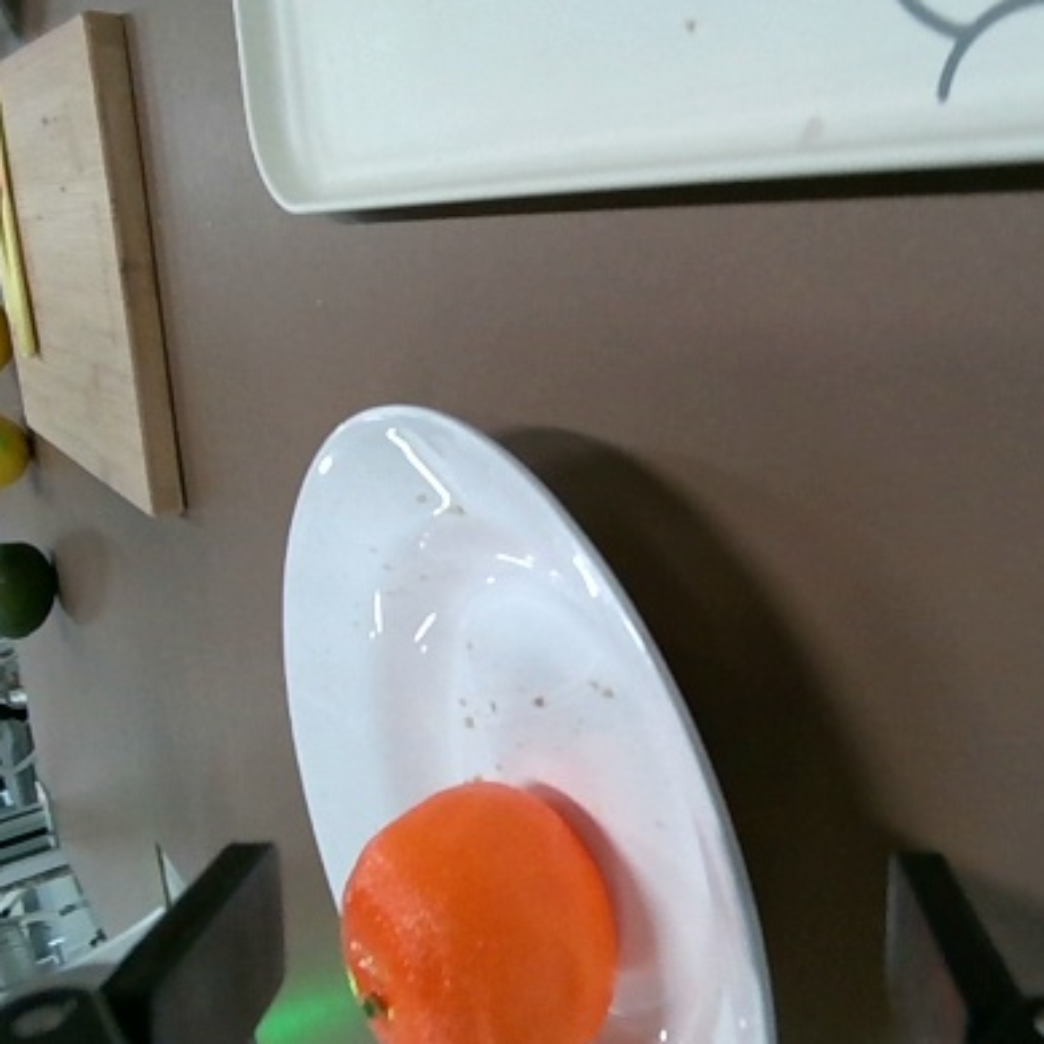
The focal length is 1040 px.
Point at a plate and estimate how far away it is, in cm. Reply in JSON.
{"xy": [461, 638], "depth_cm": 30.1}
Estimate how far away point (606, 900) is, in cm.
25.8
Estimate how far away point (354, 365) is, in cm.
34.3
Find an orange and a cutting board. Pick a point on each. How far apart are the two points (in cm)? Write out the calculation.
Orange: pixel (475, 906), depth ~ 23.9 cm
Cutting board: pixel (95, 384), depth ~ 56.8 cm
Difference in the image plane ~ 31.2 cm
Depth difference = 56.8 - 23.9 = 32.9 cm
Total distance = sqrt(difference in the image plane**2 + depth difference**2) = sqrt(31.2**2 + 32.9**2) = 45.3 cm
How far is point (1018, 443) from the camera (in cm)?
16.1
